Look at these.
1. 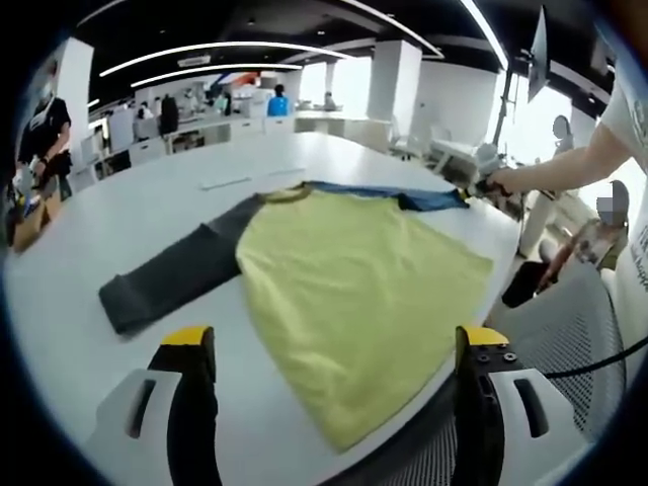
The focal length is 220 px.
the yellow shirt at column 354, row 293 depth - 0.25 metres
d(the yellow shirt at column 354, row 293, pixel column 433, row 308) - 0.10 metres
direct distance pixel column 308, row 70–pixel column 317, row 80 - 0.61 metres
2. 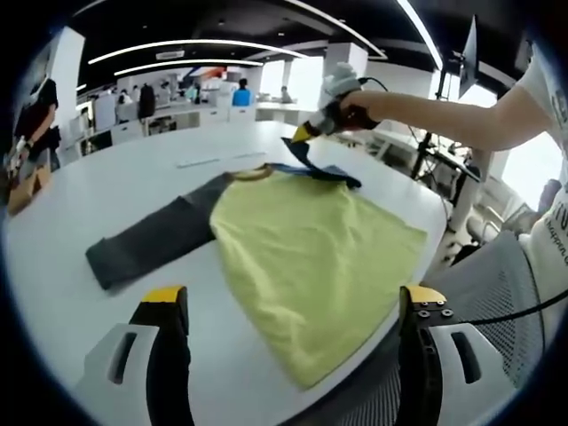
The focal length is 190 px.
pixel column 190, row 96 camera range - 4.23 metres
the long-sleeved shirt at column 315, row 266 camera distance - 0.25 metres
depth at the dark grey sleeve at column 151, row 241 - 0.23 metres
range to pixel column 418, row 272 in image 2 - 0.25 metres
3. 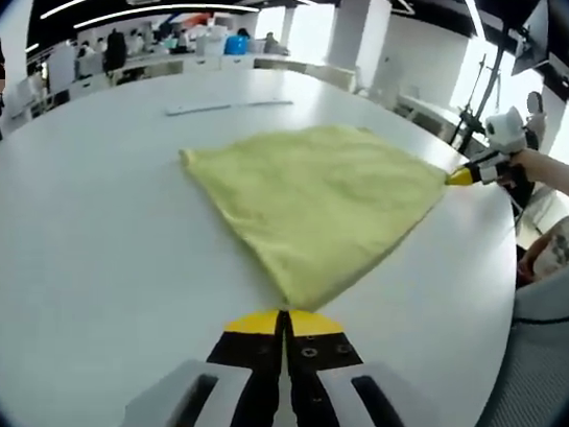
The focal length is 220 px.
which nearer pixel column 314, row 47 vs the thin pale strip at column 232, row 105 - The thin pale strip at column 232, row 105
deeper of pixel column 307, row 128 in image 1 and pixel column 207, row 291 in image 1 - Pixel column 307, row 128 in image 1
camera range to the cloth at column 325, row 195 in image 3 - 0.22 metres
